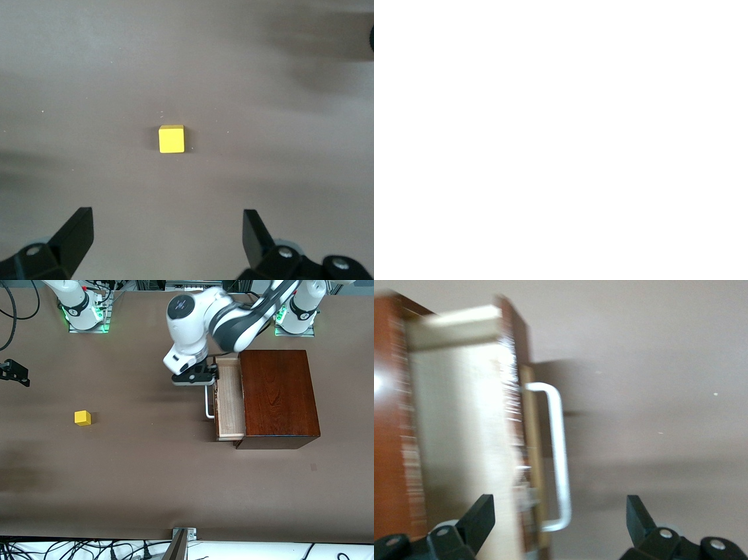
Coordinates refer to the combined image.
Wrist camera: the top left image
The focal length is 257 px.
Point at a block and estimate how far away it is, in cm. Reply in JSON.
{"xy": [171, 138], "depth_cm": 51.4}
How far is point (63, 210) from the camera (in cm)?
60.2
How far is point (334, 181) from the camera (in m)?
0.57
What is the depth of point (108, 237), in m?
0.61
